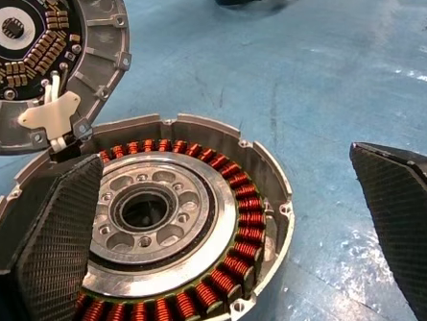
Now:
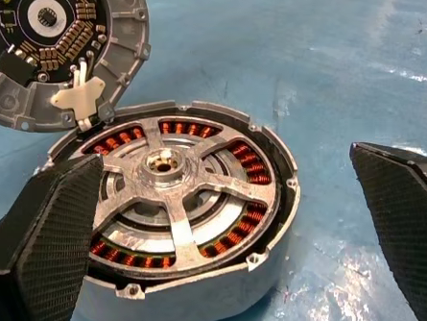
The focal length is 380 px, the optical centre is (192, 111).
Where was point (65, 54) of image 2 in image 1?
[35, 67]
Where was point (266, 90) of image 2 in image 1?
[263, 97]
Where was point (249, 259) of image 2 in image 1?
[233, 307]
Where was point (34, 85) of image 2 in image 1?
out of view
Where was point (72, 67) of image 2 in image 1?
[43, 82]
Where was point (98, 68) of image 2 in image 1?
[72, 82]
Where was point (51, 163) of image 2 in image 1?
[18, 190]
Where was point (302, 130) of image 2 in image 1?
[302, 139]
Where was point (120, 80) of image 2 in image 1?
[98, 93]
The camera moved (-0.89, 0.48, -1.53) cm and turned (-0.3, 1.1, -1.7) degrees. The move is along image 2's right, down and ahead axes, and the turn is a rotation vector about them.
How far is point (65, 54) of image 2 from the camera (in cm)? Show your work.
In image 1: (35, 67)
Lens distortion: small
Corrected for the turn = (35, 67) rotated by (0.3, -1.1, 1.7) degrees = (28, 60)
Parallax in x = 28 − 65 = -37 px
Pixels from centre = 28 − 192 = -164 px
Depth = (focal length × move right − pixels from centre × move ahead) ÷ parallax = (380 × (-0.89) − (-164) × (-1.53)) ÷ (-37) = (-338.2 − 250.92) ÷ (-37) = -589.12 ÷ (-37) = 15.9 cm
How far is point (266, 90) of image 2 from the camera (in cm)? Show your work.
In image 1: (263, 97)
Lens distortion: small
Corrected for the turn = (263, 97) rotated by (0.3, -1.1, 1.7) degrees = (256, 97)
Parallax in x = 256 − 266 = -10 px
Pixels from centre = 256 − 192 = 64 px
Depth = (focal length × move right − pixels from centre × move ahead) ÷ parallax = (380 × (-0.89) − 64 × (-1.53)) ÷ (-10) = (-338.2 − (-97.92)) ÷ (-10) = -240.28 ÷ (-10) = 24.0 cm
